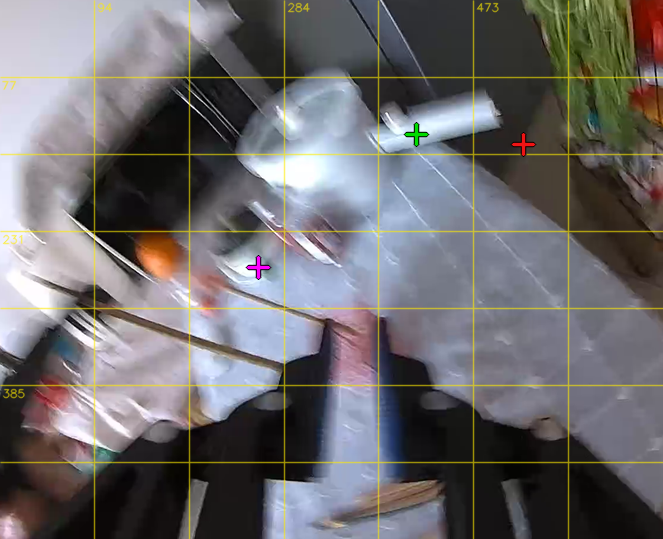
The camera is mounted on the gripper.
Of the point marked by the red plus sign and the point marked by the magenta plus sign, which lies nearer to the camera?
The point marked by the magenta plus sign.

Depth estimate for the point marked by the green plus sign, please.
52.3cm.

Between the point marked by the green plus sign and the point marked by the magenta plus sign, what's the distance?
34.5cm.

